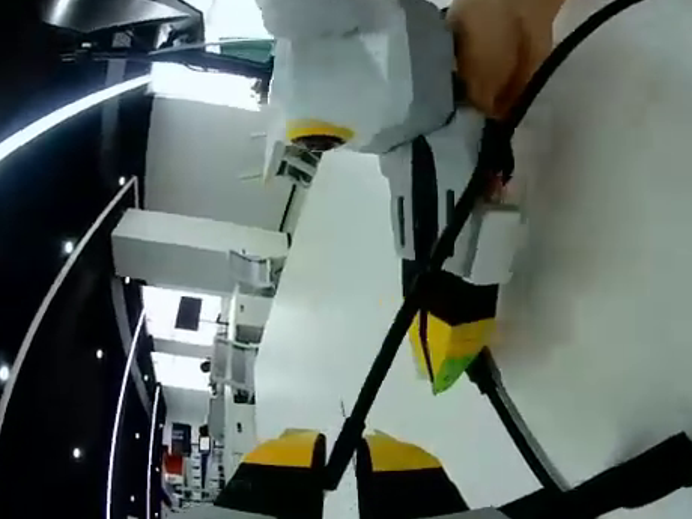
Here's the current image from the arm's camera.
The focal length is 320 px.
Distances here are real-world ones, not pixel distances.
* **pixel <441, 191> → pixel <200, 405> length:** 6.4m
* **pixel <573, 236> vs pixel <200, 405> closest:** Pixel <573, 236>
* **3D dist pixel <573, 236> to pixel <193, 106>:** 5.0m
